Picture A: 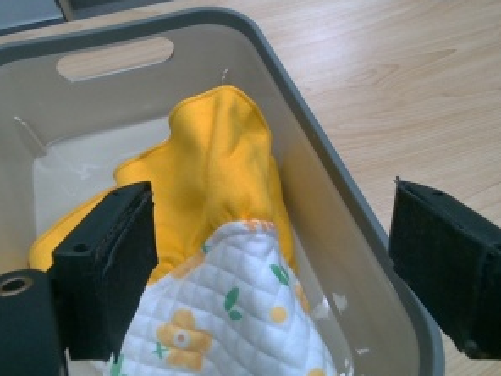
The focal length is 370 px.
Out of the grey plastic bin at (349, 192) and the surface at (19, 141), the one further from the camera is the surface at (19, 141).
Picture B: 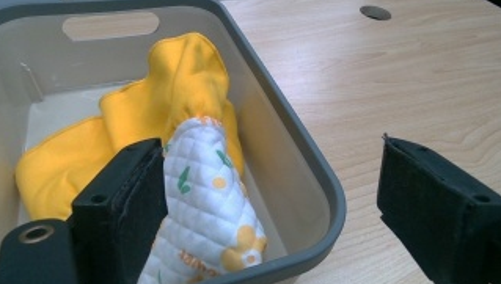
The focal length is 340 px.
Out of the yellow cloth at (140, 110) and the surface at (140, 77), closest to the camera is the yellow cloth at (140, 110).
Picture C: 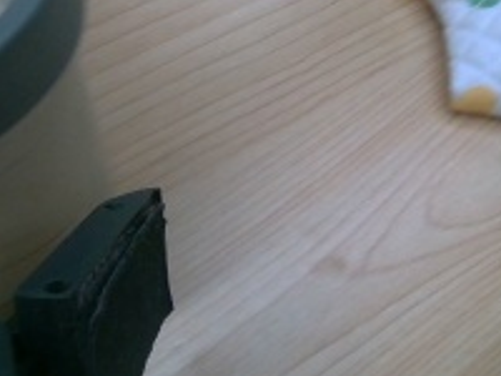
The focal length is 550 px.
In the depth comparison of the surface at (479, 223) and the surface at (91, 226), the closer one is the surface at (91, 226).
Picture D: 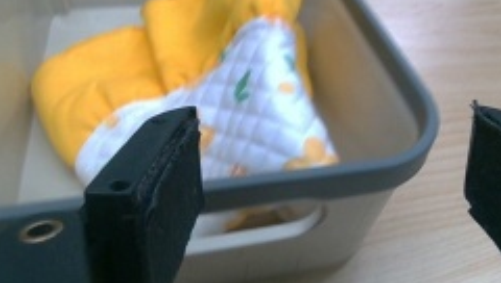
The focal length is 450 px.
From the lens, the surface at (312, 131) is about 18.4 centimeters away.
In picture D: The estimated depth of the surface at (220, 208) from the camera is 15.1 centimeters.
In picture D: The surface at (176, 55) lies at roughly 25.2 centimeters from the camera.
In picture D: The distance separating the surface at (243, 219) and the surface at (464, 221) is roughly 13.8 centimeters.
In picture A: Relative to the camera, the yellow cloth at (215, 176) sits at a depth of 17.5 centimeters.
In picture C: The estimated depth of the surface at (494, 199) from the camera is 17.4 centimeters.
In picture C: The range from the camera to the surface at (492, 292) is 15.9 centimeters.
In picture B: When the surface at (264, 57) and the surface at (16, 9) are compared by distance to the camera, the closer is the surface at (16, 9).
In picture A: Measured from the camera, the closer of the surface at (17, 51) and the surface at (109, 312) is the surface at (109, 312).
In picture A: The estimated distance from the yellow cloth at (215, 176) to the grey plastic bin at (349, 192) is 6.6 centimeters.
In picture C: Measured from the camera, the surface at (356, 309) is 15.6 centimeters away.
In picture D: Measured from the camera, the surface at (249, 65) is 20.5 centimeters away.
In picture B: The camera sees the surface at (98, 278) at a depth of 6.9 centimeters.
